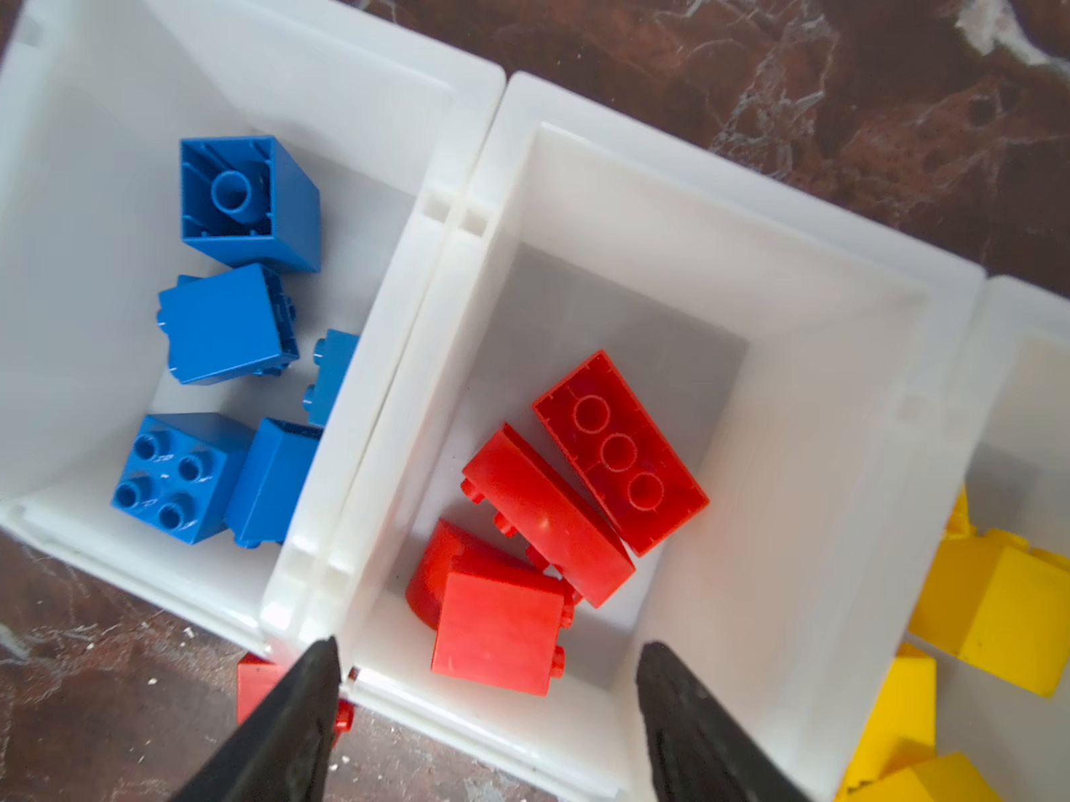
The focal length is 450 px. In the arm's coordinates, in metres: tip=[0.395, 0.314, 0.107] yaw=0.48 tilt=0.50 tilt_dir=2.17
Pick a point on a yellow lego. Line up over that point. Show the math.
Yellow lego: pixel (1004, 599)
Going straight down, the gripper lands at: (488, 571)
Offset right in the picture: about 0.168 m
Offset up in the picture: about -0.009 m
Picture right, in the arm's axes = (cos(yaw), sin(yaw)) = (cos(0.48), sin(0.48)) = (0.887, 0.462)
Picture up, in the arm's axes = (-sin(yaw), cos(yaw)) = (-0.462, 0.887)
Move = offset right * picture right + offset up * picture up = 0.168 * (0.887, 0.462) + (-0.009) * (-0.462, 0.887) = (0.153, 0.070) m
Goal = tip + move = (0.395, 0.314) + (0.153, 0.070) = (0.548, 0.384) m
Distance to move = sqrt(0.153^2 + 0.070^2) = 0.168 m
Lined up before the move (within 0.02 m)? 0.168 >= 0.02, so no
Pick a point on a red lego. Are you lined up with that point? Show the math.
Red lego: pixel (599, 424)
Going straight down, the gripper lands at: (488, 571)
Offset right in the picture: about 0.039 m
Offset up in the picture: about 0.045 m
Picture right, in the arm's axes = (cos(yaw), sin(yaw)) = (cos(0.48), sin(0.48)) = (0.887, 0.462)
Picture up, in the arm's axes = (-sin(yaw), cos(yaw)) = (-0.462, 0.887)
Move = offset right * picture right + offset up * picture up = 0.039 * (0.887, 0.462) + 0.045 * (-0.462, 0.887) = (0.014, 0.058) m
Goal = tip + move = (0.395, 0.314) + (0.014, 0.058) = (0.409, 0.372) m
Distance to move = sqrt(0.014^2 + 0.058^2) = 0.060 m
Lined up (within 0.02 m)? 0.060 >= 0.02, so no
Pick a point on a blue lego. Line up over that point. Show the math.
Blue lego: pixel (184, 463)
Going straight down, the gripper lands at: (488, 571)
Offset right in the picture: about -0.100 m
Offset up in the picture: about 0.033 m
Picture right, in the arm's axes = (cos(yaw), sin(yaw)) = (cos(0.48), sin(0.48)) = (0.887, 0.462)
Picture up, in the arm's axes = (-sin(yaw), cos(yaw)) = (-0.462, 0.887)
Move = offset right * picture right + offset up * picture up = -0.100 * (0.887, 0.462) + 0.033 * (-0.462, 0.887) = (-0.104, -0.017) m
Goal = tip + move = (0.395, 0.314) + (-0.104, -0.017) = (0.291, 0.297) m
Distance to move = sqrt((-0.104)^2 + (-0.017)^2) = 0.105 m
Lined up before the move (within 0.02 m)? 0.105 >= 0.02, so no
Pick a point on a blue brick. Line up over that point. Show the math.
Blue brick: pixel (278, 463)
Going straight down, the gripper lands at: (488, 571)
Offset right in the picture: about -0.073 m
Offset up in the picture: about 0.033 m
Picture right, in the arm's axes = (cos(yaw), sin(yaw)) = (cos(0.48), sin(0.48)) = (0.887, 0.462)
Picture up, in the arm's axes = (-sin(yaw), cos(yaw)) = (-0.462, 0.887)
Move = offset right * picture right + offset up * picture up = -0.073 * (0.887, 0.462) + 0.033 * (-0.462, 0.887) = (-0.080, -0.004) m
Goal = tip + move = (0.395, 0.314) + (-0.080, -0.004) = (0.315, 0.310) m
Distance to move = sqrt((-0.080)^2 + (-0.004)^2) = 0.080 m
Lined up before the move (within 0.02 m)? 0.080 >= 0.02, so no
